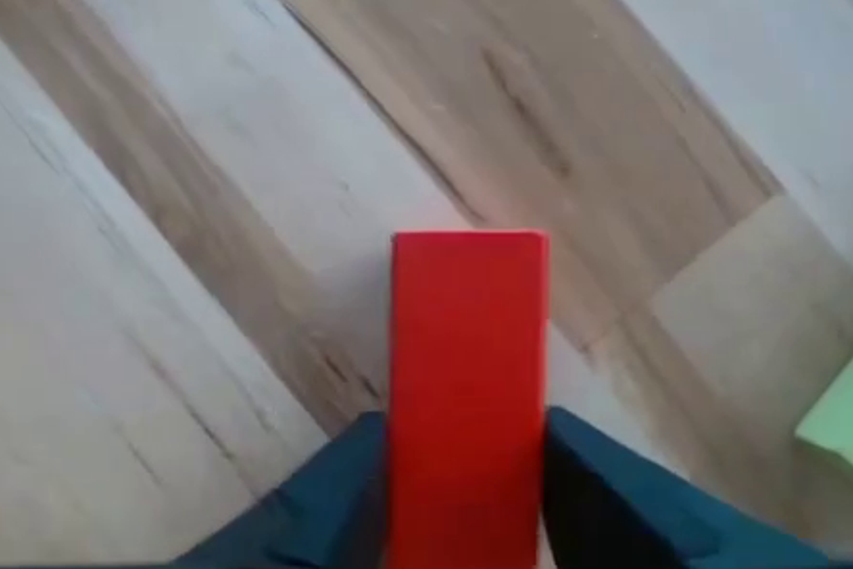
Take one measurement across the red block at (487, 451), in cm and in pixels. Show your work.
True span: about 2.2 cm
Endpoints: (390, 450), (540, 453)
Span in pixels = sqrt((540 - 390)^2 + (453 - 450)^2) = 150 px
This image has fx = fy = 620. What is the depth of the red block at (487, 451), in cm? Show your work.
Depth = focal length * true span / span in pixels = 620 * 2.2 / 150 = 9.1 cm
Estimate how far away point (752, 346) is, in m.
0.106
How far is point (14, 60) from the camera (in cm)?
11.4
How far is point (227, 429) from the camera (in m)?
0.114
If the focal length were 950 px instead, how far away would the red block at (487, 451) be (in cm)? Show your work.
Depth = focal length * true span / span in pixels = 950 * 2.2 / 150 = 13.9 cm
